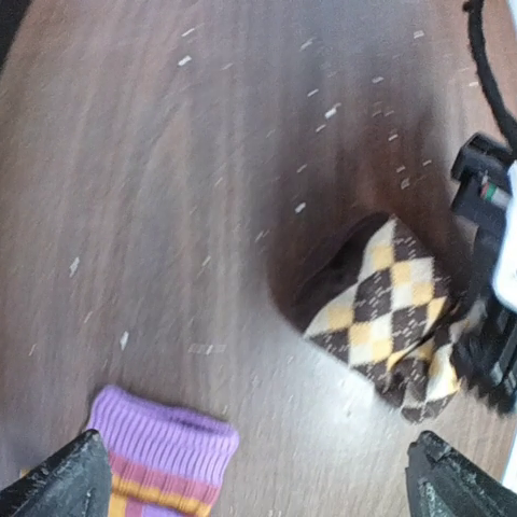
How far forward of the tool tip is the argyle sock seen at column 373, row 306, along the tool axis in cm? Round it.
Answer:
approx. 11 cm
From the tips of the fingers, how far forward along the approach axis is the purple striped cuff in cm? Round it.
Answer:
approx. 6 cm
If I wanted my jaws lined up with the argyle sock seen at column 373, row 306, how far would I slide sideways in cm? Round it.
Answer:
right: 6 cm
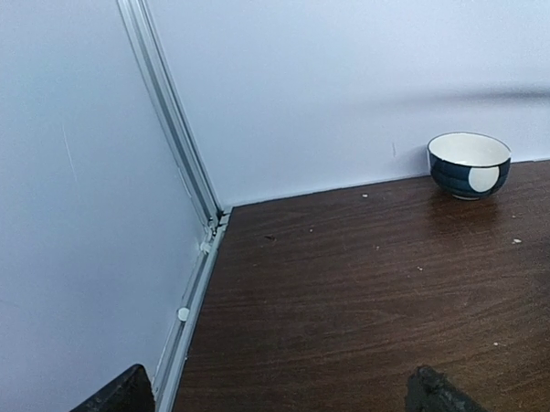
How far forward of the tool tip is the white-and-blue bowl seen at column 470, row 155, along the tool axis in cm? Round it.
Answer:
approx. 31 cm
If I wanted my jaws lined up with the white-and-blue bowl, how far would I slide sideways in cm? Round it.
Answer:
right: 27 cm
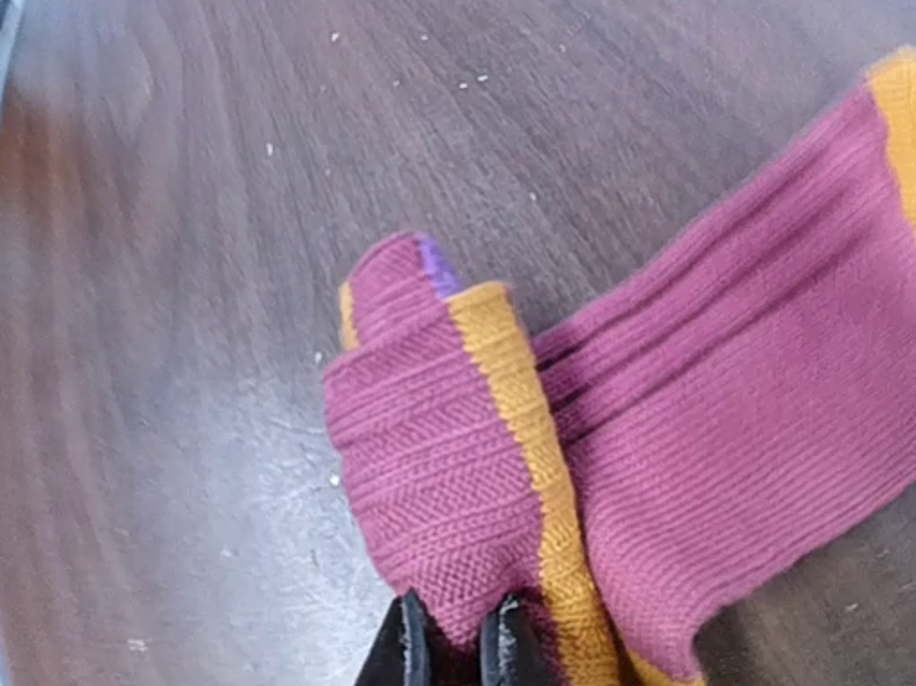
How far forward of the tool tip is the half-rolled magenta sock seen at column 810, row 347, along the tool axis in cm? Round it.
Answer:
approx. 3 cm
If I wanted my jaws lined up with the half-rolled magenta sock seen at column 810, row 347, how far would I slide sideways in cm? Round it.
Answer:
right: 7 cm
